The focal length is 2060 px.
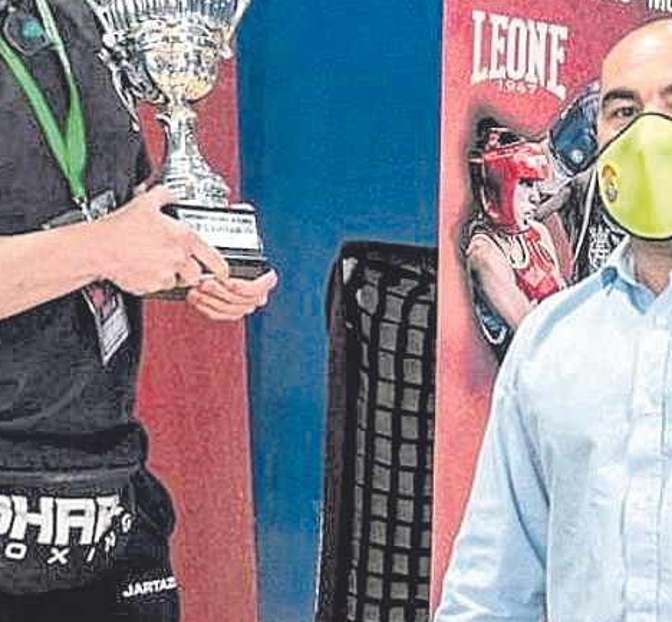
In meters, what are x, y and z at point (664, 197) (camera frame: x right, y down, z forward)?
(0.36, -0.13, 2.28)

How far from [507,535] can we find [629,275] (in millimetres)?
320

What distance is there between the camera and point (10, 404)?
222 centimetres

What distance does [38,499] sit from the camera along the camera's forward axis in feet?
7.29

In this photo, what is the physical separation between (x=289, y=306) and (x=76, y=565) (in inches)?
27.5

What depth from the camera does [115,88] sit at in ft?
7.60

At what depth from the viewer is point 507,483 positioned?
2.26m

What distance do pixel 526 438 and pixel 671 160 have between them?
1.15 ft

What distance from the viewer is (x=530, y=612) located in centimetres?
226

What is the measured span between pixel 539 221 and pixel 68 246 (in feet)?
2.58

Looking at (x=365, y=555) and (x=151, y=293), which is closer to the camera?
(x=151, y=293)

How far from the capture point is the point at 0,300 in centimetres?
221

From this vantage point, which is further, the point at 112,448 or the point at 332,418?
the point at 332,418

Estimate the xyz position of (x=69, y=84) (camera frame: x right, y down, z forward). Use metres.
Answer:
(-0.29, -0.25, 2.26)

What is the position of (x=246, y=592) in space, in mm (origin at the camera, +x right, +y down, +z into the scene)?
(-109, 341, 2496)

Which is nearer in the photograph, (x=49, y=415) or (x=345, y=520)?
(x=49, y=415)

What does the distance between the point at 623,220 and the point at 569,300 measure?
109mm

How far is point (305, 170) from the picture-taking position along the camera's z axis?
292 centimetres

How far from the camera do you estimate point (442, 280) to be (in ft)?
8.77

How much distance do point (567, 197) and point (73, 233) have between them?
84 cm

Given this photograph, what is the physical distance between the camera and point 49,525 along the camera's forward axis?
7.30ft
